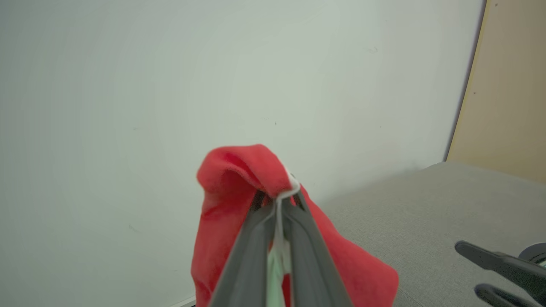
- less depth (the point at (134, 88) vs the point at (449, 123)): The point at (134, 88).
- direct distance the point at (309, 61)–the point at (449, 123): 122.2 centimeters.
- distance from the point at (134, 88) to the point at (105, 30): 11.3 centimeters.
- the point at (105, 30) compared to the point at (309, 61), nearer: The point at (105, 30).
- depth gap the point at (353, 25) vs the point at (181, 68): 21.5 centimeters.
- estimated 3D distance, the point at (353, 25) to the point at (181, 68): 57.7 centimeters.
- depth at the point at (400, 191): 74.9 centimeters.
